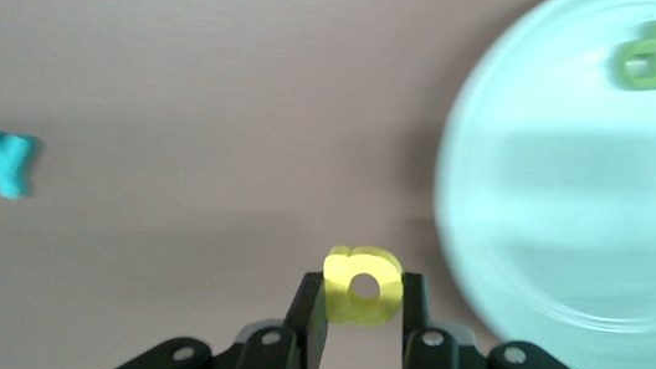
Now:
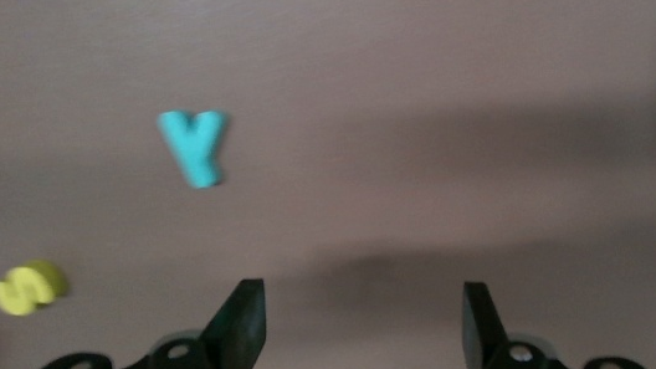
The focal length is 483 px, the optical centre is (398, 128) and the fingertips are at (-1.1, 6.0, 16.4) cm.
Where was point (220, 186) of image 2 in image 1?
[28, 198]
